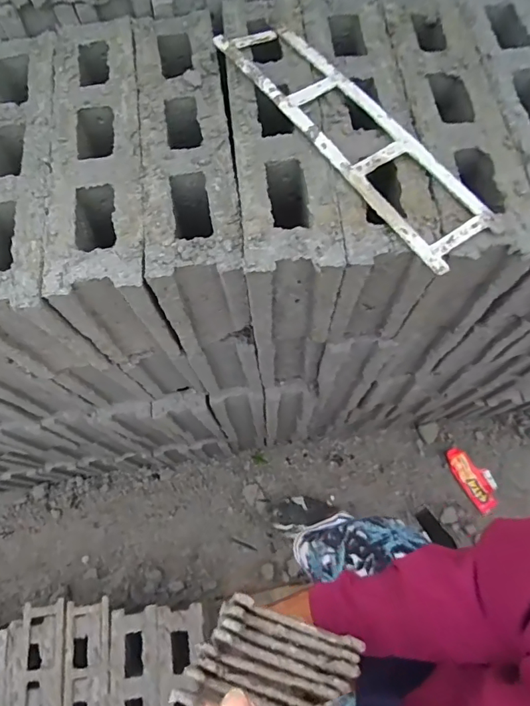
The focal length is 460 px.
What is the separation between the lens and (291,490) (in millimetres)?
1350

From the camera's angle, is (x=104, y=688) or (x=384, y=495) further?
(x=384, y=495)

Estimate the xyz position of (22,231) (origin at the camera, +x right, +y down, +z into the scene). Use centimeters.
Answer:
(-24.7, -12.4, 47.1)

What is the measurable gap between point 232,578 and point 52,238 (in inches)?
42.80

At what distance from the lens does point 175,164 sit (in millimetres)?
495

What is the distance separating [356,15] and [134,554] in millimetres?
1315

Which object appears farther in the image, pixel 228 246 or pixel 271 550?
pixel 271 550

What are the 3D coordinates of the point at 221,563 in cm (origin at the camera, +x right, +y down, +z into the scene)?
(-12.0, 58.3, 127.6)

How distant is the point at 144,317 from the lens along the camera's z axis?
1.688ft

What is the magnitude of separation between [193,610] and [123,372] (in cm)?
64.0

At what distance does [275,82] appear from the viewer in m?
0.52

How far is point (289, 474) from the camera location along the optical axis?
1.36 metres

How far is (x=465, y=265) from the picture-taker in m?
0.48

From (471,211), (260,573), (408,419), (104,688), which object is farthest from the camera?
(408,419)

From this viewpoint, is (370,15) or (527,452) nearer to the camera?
(370,15)

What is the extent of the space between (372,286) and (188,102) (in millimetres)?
312

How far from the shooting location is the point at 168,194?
48.2 centimetres

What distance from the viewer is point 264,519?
4.296 feet

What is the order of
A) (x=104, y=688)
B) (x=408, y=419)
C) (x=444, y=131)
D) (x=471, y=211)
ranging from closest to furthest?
(x=471, y=211) < (x=444, y=131) < (x=104, y=688) < (x=408, y=419)

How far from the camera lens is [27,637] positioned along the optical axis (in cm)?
99.1

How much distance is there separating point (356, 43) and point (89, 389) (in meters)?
0.61

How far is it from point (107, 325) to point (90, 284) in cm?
9.3

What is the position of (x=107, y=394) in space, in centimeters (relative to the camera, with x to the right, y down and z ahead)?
(-26.0, 6.9, 76.3)
